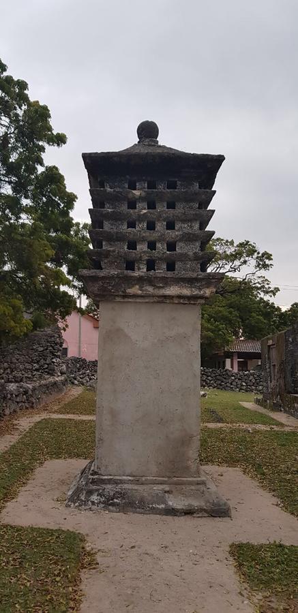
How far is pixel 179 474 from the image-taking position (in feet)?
17.4

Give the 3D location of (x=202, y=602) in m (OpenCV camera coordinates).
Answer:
(0.38, 2.14, 3.30)

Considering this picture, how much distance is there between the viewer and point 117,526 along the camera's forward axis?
4.59m

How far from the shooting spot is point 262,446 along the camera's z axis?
971cm

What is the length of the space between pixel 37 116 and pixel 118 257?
21.7 ft

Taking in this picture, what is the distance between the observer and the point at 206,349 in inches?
1223

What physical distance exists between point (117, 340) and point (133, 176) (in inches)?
84.8

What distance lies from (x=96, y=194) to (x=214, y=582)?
435cm

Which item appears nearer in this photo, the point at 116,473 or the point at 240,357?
the point at 116,473

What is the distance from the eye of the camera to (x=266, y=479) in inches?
273

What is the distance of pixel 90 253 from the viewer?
18.3ft

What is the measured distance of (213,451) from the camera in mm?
8922

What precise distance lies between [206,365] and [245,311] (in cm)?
614

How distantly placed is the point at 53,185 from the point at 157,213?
22.2 feet

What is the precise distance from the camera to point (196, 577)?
365 cm

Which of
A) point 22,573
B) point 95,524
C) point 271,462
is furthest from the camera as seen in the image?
point 271,462

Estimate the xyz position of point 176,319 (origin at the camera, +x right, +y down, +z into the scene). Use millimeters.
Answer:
(336, 160, 5496)

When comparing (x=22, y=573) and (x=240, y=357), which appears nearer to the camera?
(x=22, y=573)

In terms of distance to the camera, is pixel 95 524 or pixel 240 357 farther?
pixel 240 357

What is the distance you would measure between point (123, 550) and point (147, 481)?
1163mm

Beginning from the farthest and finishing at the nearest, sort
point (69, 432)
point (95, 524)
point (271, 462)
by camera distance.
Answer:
point (69, 432) → point (271, 462) → point (95, 524)

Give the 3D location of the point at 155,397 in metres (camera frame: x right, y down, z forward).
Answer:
(0.07, 1.07, 5.39)

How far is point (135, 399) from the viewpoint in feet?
17.7
